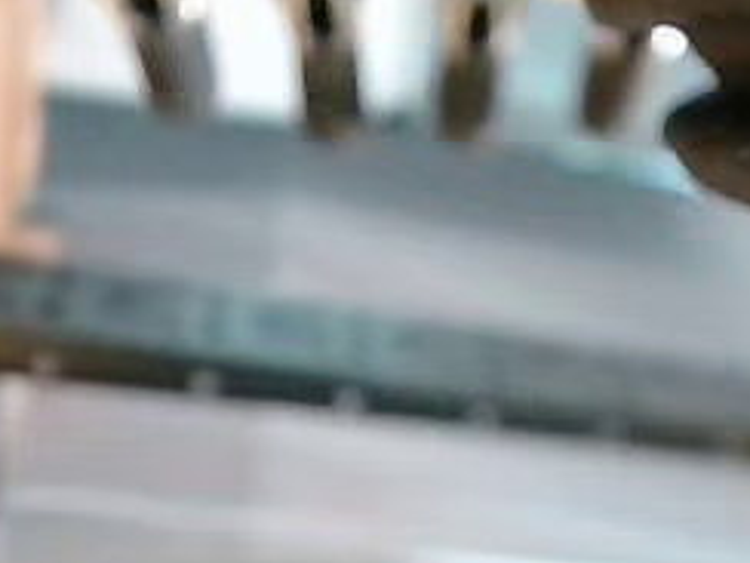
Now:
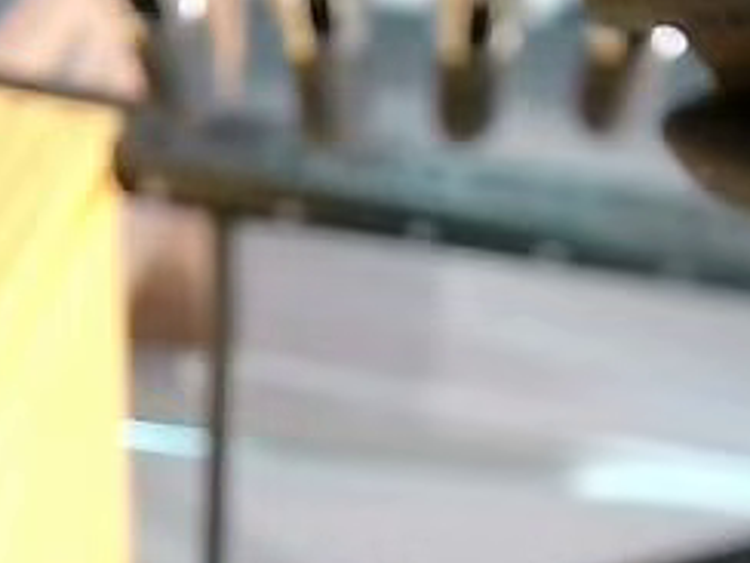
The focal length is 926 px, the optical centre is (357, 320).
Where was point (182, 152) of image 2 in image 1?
out of view
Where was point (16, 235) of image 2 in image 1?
out of view
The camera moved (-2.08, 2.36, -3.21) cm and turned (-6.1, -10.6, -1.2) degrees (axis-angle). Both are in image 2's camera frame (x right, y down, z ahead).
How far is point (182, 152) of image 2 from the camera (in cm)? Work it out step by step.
Match in image 1: out of view, so can't triangulate
Estimated depth ≈ 38.3 cm
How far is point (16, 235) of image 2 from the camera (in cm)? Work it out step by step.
Match in image 1: out of view, so can't triangulate
Estimated depth ≈ 32.5 cm
